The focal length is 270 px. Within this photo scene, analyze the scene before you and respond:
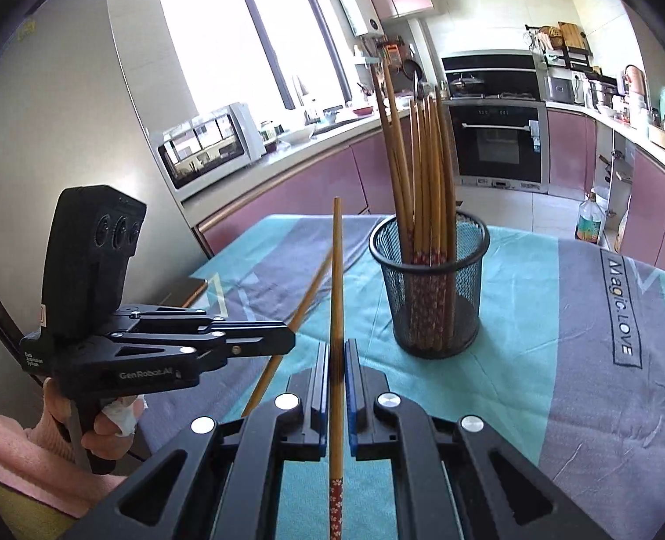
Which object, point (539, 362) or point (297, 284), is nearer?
point (539, 362)

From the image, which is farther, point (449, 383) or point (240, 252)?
point (240, 252)

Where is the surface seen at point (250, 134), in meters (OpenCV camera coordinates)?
(-0.293, -0.489, 0.852)

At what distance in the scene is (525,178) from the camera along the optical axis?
170.1cm

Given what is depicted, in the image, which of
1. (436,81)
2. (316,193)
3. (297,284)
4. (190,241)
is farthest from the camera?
(436,81)

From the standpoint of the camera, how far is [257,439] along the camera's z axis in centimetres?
5.9

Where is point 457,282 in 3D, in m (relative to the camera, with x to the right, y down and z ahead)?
(0.080, 0.008, 0.160)

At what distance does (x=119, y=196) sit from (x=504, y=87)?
2604 millimetres

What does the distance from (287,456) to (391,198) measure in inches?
55.39

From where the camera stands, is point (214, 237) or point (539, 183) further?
point (539, 183)

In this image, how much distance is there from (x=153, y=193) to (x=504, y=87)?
8.320 ft

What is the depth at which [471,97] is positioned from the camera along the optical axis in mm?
1611

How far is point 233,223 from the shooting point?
0.72m

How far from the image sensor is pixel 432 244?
0.666 feet

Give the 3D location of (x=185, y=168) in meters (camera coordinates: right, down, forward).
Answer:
(-0.480, -0.339, 0.747)

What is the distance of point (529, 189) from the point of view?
1724mm

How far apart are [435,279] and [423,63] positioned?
2822mm

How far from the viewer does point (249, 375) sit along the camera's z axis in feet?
0.82

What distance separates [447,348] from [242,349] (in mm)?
156

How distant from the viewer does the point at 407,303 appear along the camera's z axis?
18.6 cm

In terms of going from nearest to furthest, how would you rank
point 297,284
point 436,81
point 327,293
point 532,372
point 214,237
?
point 532,372 < point 327,293 < point 297,284 < point 214,237 < point 436,81

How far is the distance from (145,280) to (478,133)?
2316mm

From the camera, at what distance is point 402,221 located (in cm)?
21.2
